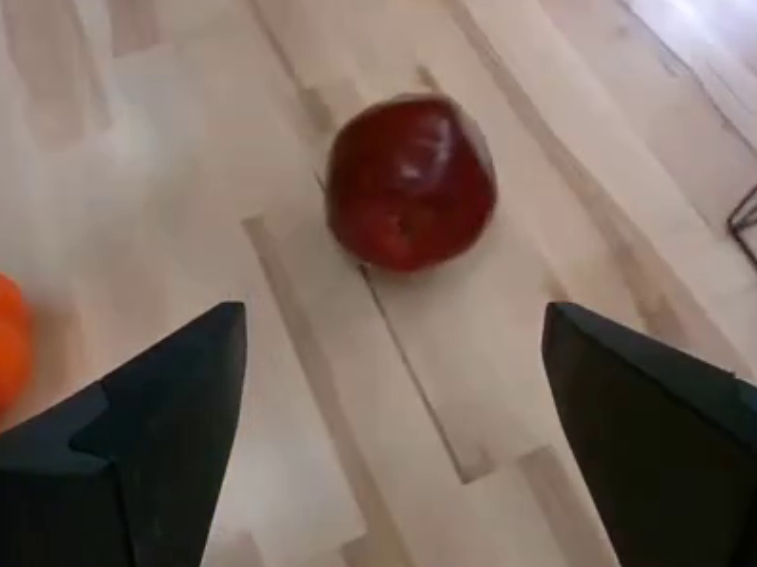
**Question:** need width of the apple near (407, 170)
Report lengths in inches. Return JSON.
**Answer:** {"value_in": 2.9}

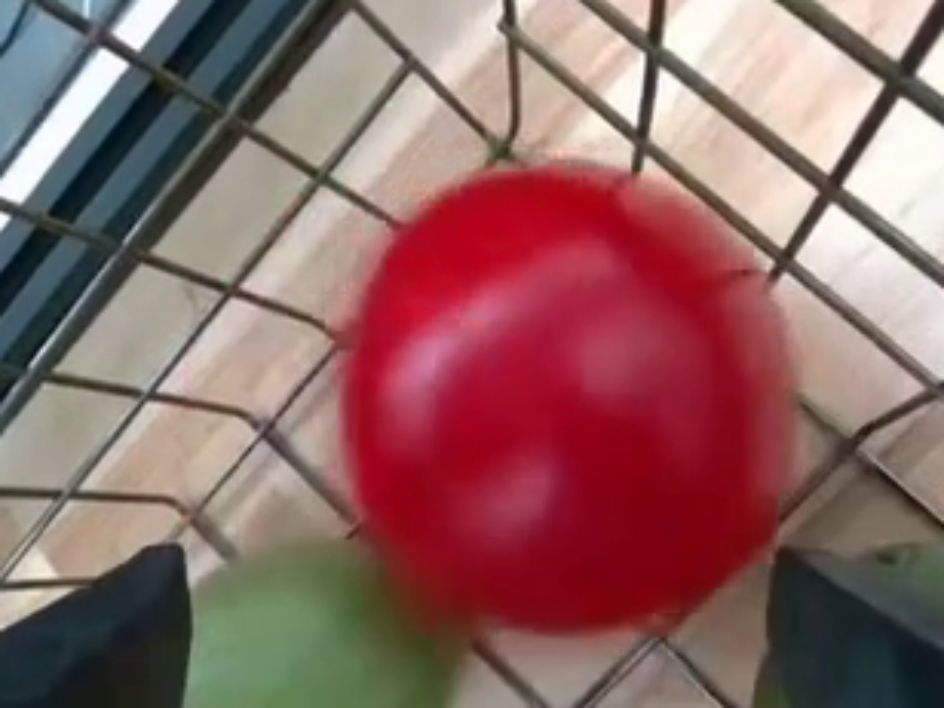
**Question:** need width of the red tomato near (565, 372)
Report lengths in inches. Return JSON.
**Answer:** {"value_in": 2.3}

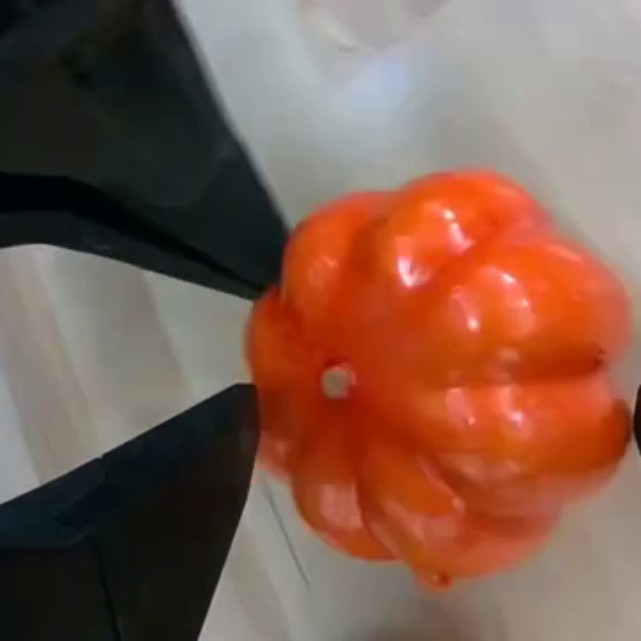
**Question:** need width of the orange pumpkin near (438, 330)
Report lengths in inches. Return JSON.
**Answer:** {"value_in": 2.9}

